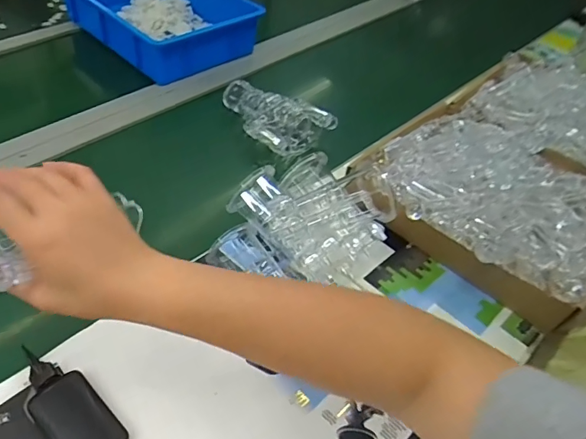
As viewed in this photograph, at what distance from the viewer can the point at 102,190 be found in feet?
1.066

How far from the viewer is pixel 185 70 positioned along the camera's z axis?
83.8 cm

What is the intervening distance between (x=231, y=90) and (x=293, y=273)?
15.94 inches

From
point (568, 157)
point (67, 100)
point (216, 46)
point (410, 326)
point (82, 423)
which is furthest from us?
point (67, 100)

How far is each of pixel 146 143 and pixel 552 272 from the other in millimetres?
724

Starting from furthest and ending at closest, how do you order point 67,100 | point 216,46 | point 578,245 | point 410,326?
point 67,100, point 216,46, point 578,245, point 410,326

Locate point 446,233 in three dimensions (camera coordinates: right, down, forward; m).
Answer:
(0.186, 0.018, 0.607)

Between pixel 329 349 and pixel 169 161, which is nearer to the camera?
pixel 329 349

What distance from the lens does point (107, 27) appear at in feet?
2.845

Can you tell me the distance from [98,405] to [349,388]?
0.235 m

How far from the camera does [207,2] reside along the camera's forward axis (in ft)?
3.392

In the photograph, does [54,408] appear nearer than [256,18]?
Yes

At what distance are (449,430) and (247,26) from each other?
31.95 inches

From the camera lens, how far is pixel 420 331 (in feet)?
1.108

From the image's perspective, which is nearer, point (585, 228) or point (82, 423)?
point (82, 423)

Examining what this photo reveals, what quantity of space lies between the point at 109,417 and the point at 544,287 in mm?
498

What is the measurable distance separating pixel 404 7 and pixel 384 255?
970 millimetres

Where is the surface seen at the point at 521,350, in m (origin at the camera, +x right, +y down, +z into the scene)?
(0.246, 0.146, 0.549)

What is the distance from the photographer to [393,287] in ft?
1.896

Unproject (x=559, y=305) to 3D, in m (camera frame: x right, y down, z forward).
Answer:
(0.283, 0.095, 0.547)

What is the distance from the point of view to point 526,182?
2.185ft

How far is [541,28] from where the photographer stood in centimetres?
143.2

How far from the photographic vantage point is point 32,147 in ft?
2.180
